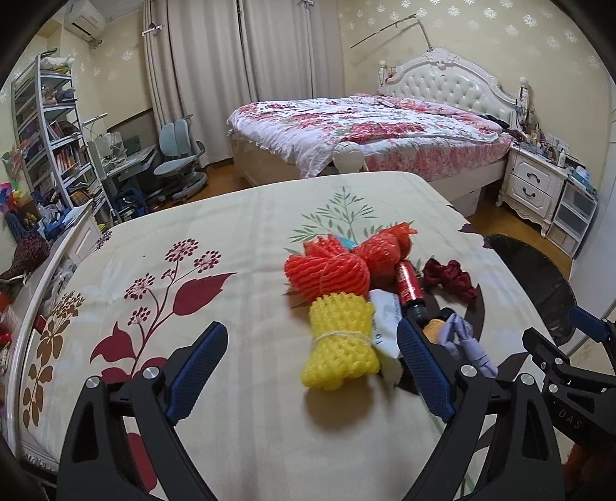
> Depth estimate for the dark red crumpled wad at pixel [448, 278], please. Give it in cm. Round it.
It's 21 centimeters away.
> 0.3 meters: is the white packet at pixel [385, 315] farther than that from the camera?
No
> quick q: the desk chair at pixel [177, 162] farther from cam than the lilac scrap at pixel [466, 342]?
Yes
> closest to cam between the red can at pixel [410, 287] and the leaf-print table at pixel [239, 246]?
The nearer one is the red can.
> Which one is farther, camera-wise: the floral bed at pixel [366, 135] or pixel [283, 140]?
The farther one is pixel [283, 140].
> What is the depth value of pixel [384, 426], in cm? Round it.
Roughly 14 centimeters.
